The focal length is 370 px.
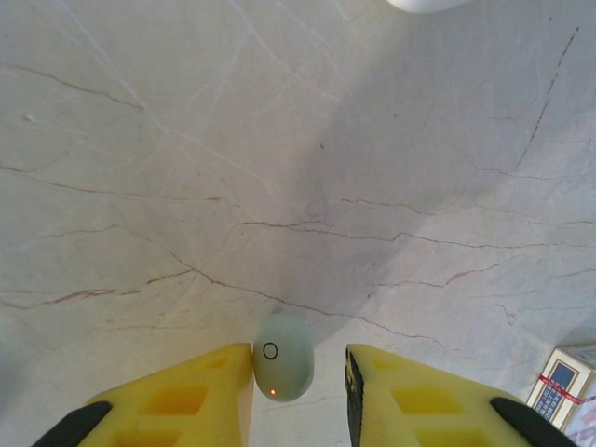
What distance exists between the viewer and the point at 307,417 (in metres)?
0.121

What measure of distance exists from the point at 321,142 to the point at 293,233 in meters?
0.024

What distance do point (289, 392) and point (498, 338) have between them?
0.117m

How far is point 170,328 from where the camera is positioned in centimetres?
8.7

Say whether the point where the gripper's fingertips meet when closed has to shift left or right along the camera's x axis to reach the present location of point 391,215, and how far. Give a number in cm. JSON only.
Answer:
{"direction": "right", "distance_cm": 2.7}

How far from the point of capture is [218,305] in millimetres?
91

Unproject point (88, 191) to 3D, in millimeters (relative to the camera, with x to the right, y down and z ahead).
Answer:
(-39, -6, 69)

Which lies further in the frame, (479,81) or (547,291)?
(547,291)

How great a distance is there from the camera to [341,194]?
0.096 m

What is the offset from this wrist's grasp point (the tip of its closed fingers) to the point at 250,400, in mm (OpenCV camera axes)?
(-12, 8, -4)

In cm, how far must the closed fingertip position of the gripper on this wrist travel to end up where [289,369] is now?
0.5

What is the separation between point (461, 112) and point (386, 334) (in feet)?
0.245

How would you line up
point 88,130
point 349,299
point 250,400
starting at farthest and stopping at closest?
point 349,299 → point 250,400 → point 88,130

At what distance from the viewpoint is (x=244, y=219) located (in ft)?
0.281

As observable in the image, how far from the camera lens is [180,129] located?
0.239 ft

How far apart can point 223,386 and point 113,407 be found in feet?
0.062

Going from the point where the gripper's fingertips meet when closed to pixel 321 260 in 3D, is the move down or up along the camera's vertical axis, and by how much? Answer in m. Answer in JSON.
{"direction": "up", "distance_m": 0.025}

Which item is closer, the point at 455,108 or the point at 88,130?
the point at 88,130

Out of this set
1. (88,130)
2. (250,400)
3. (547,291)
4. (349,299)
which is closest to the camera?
(88,130)

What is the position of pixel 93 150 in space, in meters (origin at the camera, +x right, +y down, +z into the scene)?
(-0.037, -0.014, 0.067)

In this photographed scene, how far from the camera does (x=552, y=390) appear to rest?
0.190 m

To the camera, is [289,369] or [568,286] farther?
[568,286]

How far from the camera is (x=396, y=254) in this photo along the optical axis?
0.113 meters

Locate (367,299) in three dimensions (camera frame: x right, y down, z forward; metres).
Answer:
(0.023, 0.023, 0.114)

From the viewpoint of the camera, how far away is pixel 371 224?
104 mm

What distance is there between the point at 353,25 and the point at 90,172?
0.209ft
